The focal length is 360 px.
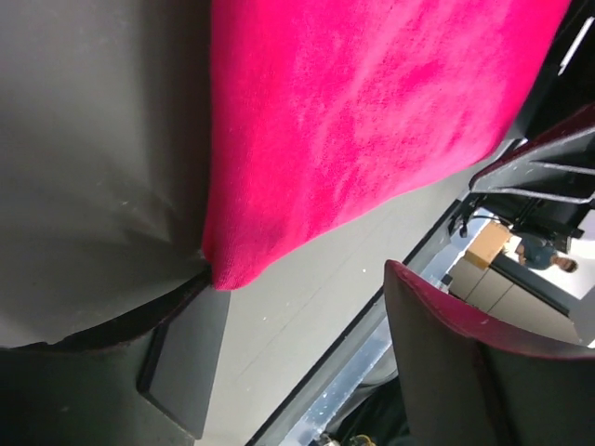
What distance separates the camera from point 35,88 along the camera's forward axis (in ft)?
0.219

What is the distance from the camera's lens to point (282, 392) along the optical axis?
0.377 meters

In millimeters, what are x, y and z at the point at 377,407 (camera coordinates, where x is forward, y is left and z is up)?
(1261, -264, -643)

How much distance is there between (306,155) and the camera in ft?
0.392

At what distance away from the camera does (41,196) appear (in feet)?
0.258

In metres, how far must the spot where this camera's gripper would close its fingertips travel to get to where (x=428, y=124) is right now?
0.085

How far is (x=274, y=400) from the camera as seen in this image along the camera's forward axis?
1.228 feet

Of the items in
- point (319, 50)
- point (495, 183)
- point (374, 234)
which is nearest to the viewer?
point (319, 50)

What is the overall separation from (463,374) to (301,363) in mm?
319

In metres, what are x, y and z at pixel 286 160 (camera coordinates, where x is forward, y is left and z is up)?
(0.113, 0.005, 0.020)

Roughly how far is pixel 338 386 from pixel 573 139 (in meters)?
0.574

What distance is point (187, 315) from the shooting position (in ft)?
0.321

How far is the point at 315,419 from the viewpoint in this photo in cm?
68.0

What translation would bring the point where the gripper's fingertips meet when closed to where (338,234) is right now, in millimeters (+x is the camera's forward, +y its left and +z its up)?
(83, -22, 12)

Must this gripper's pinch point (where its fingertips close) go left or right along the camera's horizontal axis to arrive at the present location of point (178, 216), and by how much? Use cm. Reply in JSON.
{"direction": "left", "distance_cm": 4.0}

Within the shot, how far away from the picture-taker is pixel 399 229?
0.350m

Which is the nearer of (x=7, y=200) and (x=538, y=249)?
(x=7, y=200)

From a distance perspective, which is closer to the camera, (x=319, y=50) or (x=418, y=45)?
(x=319, y=50)

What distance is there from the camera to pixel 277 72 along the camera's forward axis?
0.090 metres

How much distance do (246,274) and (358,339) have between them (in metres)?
0.427

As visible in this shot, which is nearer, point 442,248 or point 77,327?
point 77,327

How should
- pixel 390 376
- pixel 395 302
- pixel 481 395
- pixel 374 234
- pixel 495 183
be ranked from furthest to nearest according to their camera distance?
pixel 390 376 → pixel 374 234 → pixel 495 183 → pixel 395 302 → pixel 481 395

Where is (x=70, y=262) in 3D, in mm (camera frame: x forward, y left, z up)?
(94, 60, -10)

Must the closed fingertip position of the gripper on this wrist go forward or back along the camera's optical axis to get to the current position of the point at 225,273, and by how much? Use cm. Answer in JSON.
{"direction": "back", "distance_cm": 2.6}

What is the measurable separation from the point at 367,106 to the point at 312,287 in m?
0.152

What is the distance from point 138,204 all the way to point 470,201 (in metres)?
0.554
